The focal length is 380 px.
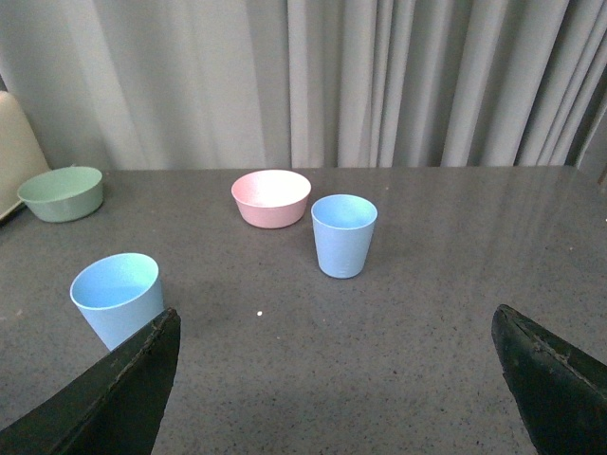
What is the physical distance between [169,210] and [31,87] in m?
0.35

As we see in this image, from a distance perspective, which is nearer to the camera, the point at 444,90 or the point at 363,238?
the point at 363,238

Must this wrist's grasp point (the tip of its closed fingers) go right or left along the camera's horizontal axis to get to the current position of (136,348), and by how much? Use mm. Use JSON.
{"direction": "left", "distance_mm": 44}

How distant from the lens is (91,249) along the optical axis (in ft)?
1.72

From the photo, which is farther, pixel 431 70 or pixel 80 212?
pixel 431 70

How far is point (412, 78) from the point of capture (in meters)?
0.65

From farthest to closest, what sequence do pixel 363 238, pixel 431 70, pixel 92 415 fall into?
pixel 431 70
pixel 363 238
pixel 92 415

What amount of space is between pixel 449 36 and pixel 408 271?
1.355ft

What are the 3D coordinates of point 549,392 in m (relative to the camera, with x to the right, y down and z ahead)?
(0.052, 0.034, 0.079)

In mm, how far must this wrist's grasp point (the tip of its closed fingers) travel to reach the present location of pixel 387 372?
287

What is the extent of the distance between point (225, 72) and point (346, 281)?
42.2 centimetres

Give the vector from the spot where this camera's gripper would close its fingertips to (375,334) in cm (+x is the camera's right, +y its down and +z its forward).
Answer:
(6.7, 8.5, 29.4)

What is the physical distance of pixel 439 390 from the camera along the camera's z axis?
34.0 cm

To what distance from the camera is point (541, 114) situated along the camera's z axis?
0.67m

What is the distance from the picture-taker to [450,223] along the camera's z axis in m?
0.57

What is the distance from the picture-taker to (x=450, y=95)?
0.69 meters

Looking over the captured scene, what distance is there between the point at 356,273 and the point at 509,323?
1.225 feet

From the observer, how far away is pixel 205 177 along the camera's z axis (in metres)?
0.71

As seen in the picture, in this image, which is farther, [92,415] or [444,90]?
[444,90]

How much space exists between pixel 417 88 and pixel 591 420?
2.217 feet

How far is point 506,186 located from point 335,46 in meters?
0.39

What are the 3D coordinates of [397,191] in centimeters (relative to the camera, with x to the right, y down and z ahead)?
(16.6, -7.2, 66.7)

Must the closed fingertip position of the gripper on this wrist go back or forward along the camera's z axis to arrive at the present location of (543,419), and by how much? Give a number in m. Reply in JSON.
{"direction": "back", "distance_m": 0.019}

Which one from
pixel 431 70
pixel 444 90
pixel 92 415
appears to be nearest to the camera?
pixel 92 415

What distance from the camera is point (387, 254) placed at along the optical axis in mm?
510

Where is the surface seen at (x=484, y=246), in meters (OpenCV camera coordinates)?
(0.251, 0.021, 0.524)

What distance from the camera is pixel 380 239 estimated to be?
0.54m
